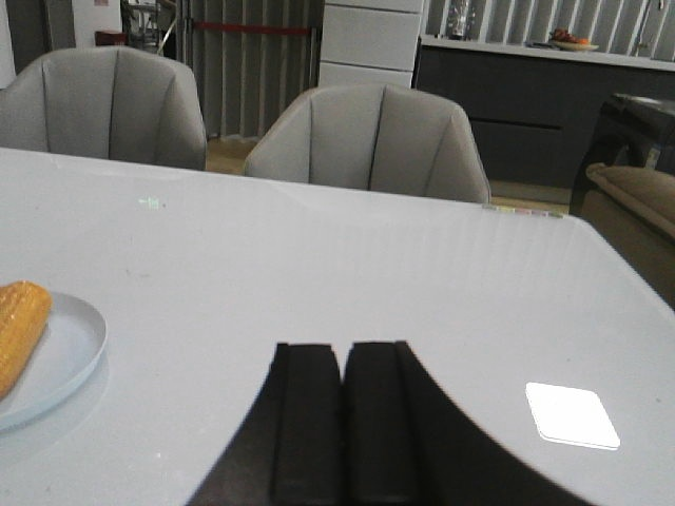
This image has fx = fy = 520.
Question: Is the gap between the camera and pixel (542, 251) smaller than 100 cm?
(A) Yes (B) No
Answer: A

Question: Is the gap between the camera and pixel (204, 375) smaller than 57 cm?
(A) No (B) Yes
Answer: B

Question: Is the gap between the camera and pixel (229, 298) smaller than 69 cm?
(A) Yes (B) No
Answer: A

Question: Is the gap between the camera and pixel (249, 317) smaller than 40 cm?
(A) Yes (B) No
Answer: B

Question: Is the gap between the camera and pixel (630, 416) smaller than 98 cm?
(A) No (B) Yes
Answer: B

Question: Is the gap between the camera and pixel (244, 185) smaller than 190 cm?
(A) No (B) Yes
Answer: B

